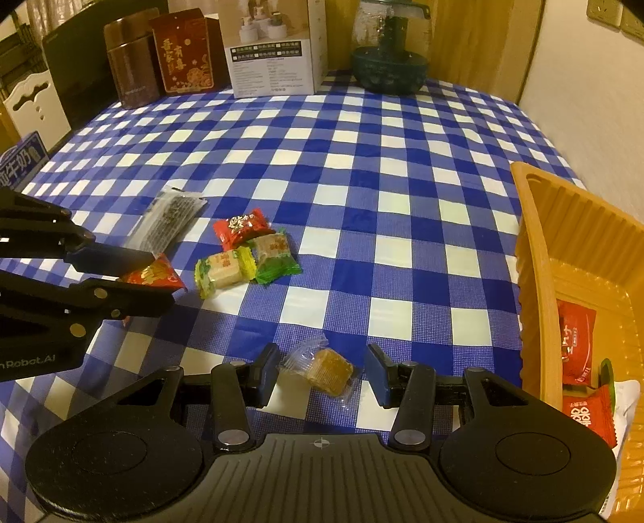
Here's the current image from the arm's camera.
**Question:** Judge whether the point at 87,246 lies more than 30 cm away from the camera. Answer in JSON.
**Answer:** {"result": false}

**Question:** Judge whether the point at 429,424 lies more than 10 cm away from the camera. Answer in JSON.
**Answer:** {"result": false}

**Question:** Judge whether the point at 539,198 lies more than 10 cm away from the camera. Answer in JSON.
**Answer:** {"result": true}

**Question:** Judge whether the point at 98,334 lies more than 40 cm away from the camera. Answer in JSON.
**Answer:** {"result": false}

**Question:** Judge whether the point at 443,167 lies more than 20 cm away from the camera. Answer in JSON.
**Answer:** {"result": true}

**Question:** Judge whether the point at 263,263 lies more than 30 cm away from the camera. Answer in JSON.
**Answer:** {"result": false}

